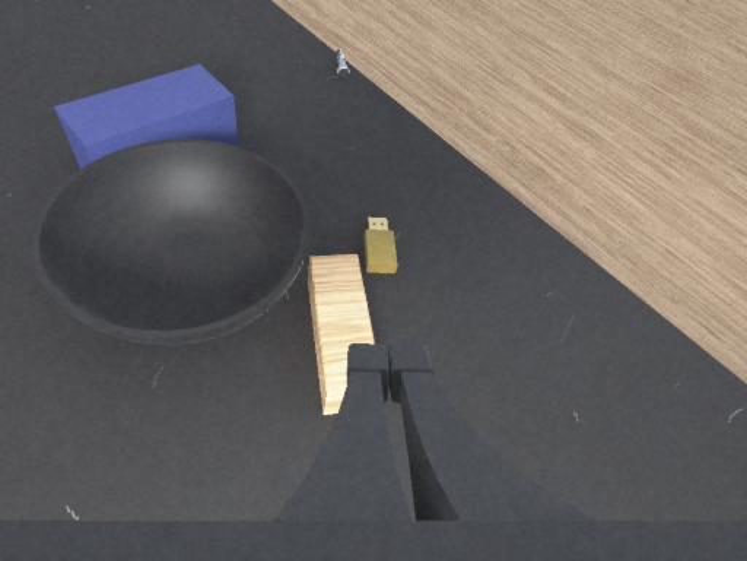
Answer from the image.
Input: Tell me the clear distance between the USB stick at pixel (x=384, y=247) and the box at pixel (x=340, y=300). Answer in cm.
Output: 1.1
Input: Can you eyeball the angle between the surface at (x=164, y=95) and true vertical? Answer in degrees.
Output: 90
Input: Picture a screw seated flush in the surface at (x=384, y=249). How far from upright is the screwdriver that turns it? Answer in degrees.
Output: 0
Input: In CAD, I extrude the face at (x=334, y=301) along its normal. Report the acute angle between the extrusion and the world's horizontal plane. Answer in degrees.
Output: 90
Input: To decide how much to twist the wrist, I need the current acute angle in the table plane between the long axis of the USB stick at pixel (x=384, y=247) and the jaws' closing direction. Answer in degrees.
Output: 86
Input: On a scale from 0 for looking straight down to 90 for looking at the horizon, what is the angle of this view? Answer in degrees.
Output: 37
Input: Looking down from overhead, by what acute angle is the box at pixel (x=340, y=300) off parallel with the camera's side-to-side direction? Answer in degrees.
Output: 80
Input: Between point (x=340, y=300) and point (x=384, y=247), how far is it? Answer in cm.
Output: 6.1
